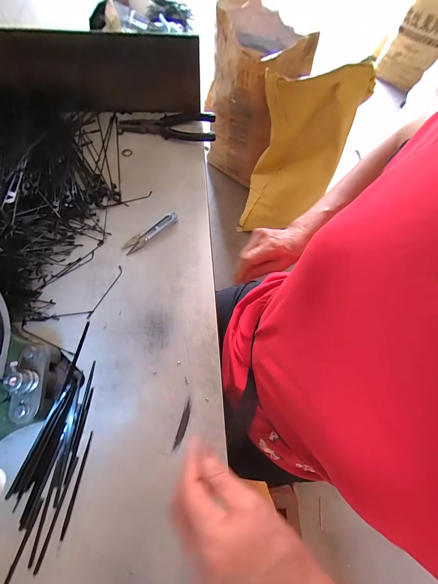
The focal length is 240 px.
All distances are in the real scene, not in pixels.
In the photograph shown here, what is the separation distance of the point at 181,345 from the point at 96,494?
180 mm

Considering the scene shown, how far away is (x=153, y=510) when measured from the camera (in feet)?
0.85

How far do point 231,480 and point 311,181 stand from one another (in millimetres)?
1100

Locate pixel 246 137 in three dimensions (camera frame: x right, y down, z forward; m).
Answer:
(0.127, -0.713, 1.104)

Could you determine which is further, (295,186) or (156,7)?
(156,7)

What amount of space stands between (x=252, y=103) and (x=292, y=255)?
3.003 ft

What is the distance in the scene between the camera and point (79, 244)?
0.37 meters

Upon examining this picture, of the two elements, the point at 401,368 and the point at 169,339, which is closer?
the point at 401,368

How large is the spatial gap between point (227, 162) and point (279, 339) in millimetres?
1227

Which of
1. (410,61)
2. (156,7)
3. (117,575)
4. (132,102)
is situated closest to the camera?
(117,575)

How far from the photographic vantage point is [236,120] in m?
1.00

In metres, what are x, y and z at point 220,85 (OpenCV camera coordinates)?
(0.006, -0.755, 0.873)

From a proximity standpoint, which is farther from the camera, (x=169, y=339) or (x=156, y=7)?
(x=156, y=7)

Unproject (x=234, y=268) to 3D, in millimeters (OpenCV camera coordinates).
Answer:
(78, -116, 1193)

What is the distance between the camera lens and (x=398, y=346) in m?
0.17

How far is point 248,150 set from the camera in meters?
1.18

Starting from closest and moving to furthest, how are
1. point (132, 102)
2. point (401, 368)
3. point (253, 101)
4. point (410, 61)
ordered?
point (401, 368) → point (132, 102) → point (253, 101) → point (410, 61)

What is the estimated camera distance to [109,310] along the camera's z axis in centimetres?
33.3

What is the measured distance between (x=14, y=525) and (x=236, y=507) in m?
0.24

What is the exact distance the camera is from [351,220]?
0.22m

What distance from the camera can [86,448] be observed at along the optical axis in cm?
27.5

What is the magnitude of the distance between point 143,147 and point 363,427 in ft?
1.67

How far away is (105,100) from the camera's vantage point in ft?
1.50
